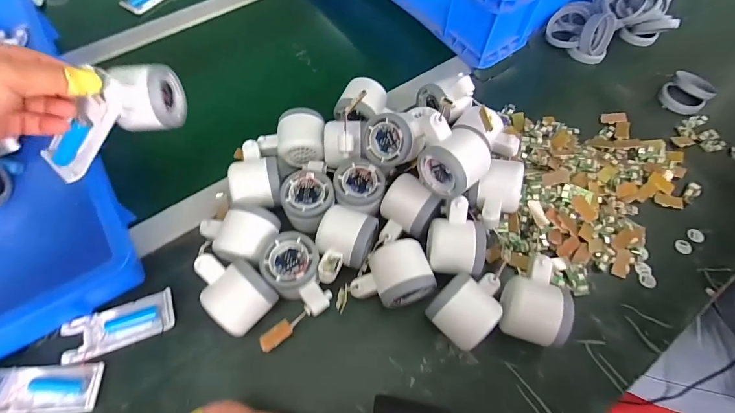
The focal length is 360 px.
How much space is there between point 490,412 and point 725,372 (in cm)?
41.5

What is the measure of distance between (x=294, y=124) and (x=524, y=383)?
374 millimetres

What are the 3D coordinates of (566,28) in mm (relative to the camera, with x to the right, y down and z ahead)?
(314, -281, 571)

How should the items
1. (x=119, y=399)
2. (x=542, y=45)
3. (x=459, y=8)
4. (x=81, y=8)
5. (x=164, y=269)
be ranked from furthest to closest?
(x=81, y=8) > (x=542, y=45) > (x=459, y=8) > (x=164, y=269) > (x=119, y=399)

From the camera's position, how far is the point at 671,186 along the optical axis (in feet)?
1.473

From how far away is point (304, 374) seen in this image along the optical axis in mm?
367

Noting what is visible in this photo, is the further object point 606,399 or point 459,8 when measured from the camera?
point 459,8

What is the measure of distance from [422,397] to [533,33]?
54.6cm

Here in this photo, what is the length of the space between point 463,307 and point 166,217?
14.12 inches

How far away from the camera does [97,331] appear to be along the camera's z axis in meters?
0.371

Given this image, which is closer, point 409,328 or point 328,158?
point 409,328

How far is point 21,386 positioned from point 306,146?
0.365 m

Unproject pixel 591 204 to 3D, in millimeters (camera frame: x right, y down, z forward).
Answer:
(260, -3, 420)

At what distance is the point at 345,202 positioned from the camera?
0.394 m

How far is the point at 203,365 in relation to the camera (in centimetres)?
36.5

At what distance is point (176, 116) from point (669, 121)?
24.96 inches

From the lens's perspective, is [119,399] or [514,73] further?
[514,73]

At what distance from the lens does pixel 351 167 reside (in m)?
0.415

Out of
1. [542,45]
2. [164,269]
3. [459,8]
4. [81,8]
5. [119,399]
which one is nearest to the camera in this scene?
[119,399]

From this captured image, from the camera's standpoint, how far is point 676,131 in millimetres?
496

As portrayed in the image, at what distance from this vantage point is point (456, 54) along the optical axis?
21.96 inches

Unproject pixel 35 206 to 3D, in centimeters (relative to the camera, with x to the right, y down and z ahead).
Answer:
(-39.9, 0.0, 43.5)

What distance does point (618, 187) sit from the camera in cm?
43.9
